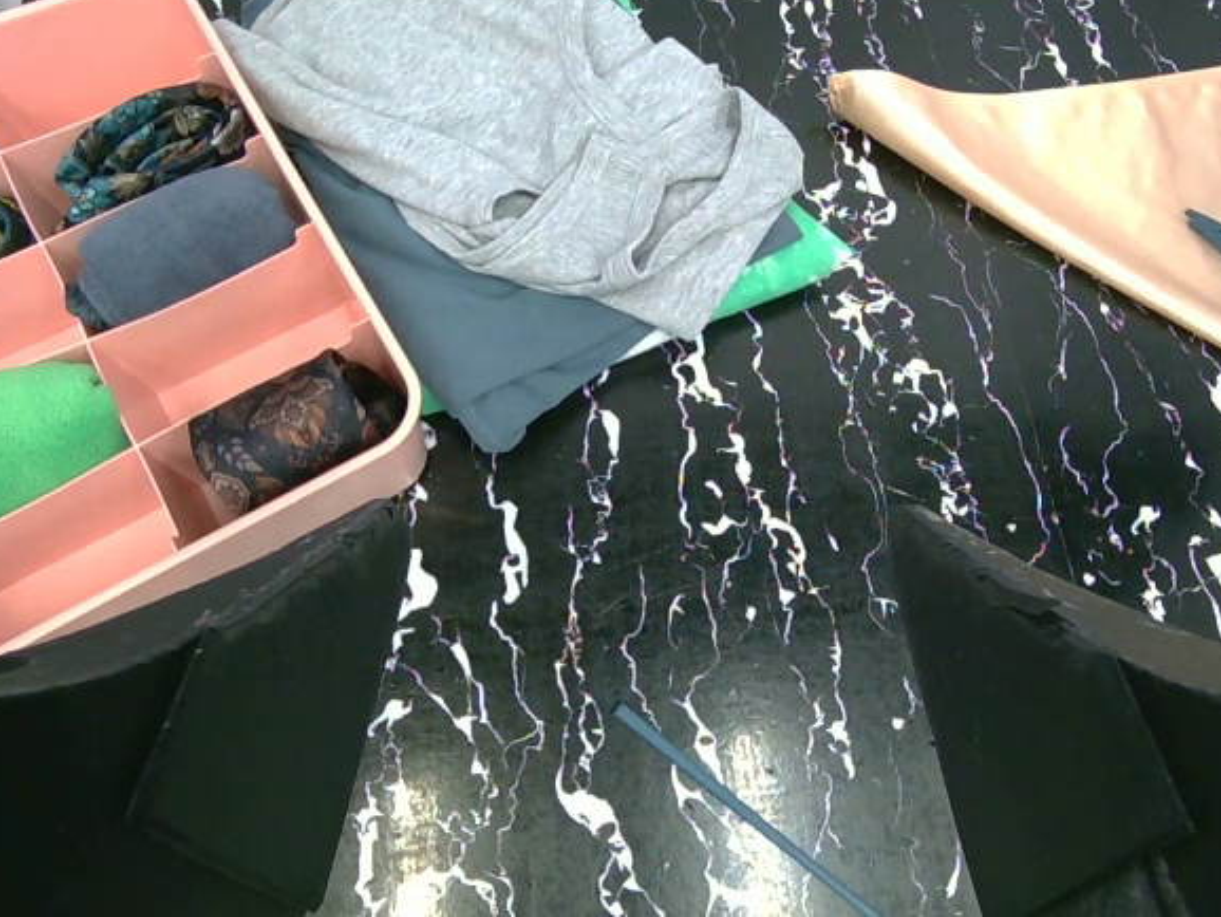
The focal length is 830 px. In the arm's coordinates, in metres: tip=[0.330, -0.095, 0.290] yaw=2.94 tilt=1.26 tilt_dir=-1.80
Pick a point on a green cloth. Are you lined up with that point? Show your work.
Green cloth: pixel (53, 421)
Where the gripper would land if it went straight down: (602, 671)
Offset right in the picture ≈ -0.236 m
Offset up in the picture ≈ 0.087 m
Picture right, in the arm's axes = (cos(yaw), sin(yaw)) = (cos(2.94), sin(2.94)) = (-0.980, 0.200)
Picture up, in the arm's axes = (-sin(yaw), cos(yaw)) = (-0.200, -0.980)
Move = offset right × picture right + offset up × picture up = -0.236 × (-0.980, 0.200) + 0.087 × (-0.200, -0.980) = (0.214, -0.132) m
New position = tip + move = (0.330, -0.095) + (0.214, -0.132) = (0.544, -0.227) m
Distance to move = √(0.214² + (-0.132)²) = 0.251 m
Lined up (within 0.02 m)? 0.251 ≥ 0.02, so no
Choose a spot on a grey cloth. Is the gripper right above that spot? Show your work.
Grey cloth: pixel (569, 155)
Where the gripper would land if it went straight down: (602, 671)
Offset right in the picture ≈ -0.029 m
Offset up in the picture ≈ 0.261 m
Picture right, in the arm's axes = (cos(yaw), sin(yaw)) = (cos(2.94), sin(2.94)) = (-0.980, 0.200)
Picture up, in the arm's axes = (-sin(yaw), cos(yaw)) = (-0.200, -0.980)
Move = offset right × picture right + offset up × picture up = -0.029 × (-0.980, 0.200) + 0.261 × (-0.200, -0.980) = (-0.024, -0.262) m
New position = tip + move = (0.330, -0.095) + (-0.024, -0.262) = (0.306, -0.357) m
Distance to move = √((-0.024)² + (-0.262)²) = 0.263 m
Lined up (within 0.02 m)? 0.263 ≥ 0.02, so no
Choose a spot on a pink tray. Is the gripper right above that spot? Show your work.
Pink tray: pixel (138, 531)
Where the gripper would land if it went straight down: (602, 671)
Offset right in the picture ≈ -0.230 m
Offset up in the picture ≈ 0.060 m
Picture right, in the arm's axes = (cos(yaw), sin(yaw)) = (cos(2.94), sin(2.94)) = (-0.980, 0.200)
Picture up, in the arm's axes = (-sin(yaw), cos(yaw)) = (-0.200, -0.980)
Move = offset right × picture right + offset up × picture up = -0.230 × (-0.980, 0.200) + 0.060 × (-0.200, -0.980) = (0.213, -0.105) m
New position = tip + move = (0.330, -0.095) + (0.213, -0.105) = (0.543, -0.200) m
Distance to move = √(0.213² + (-0.105)²) = 0.237 m
Lined up (within 0.02 m)? 0.237 ≥ 0.02, so no
